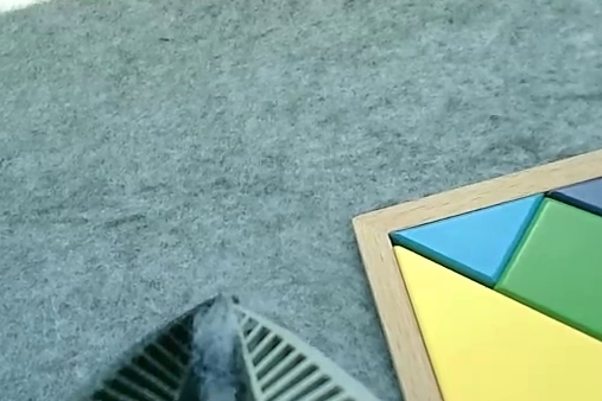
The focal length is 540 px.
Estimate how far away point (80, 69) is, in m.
0.270
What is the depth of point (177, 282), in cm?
19.9
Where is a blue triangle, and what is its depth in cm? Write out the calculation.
Position in the image: (474, 243)
Opposite edges: (466, 214), (484, 284)
Apparent size = √((484 − 466)² + (284 − 214)²) = 72 px
Physical size ≈ 2.4 cm
Depth = focal length × physical size ÷ apparent size = 540 × 2.4 ÷ 72 = 18.0 cm
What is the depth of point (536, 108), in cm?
18.9
